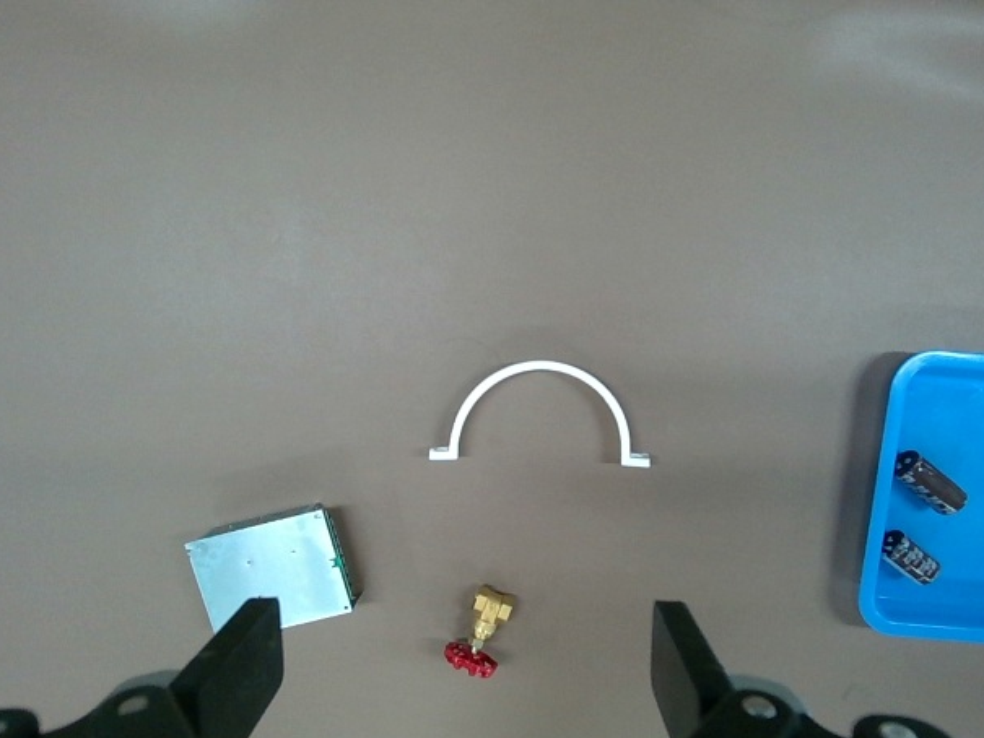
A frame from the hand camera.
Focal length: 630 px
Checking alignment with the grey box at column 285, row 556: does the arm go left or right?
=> left
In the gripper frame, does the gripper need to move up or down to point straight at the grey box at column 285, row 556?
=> down
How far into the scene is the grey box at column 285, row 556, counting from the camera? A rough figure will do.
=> about 56 cm
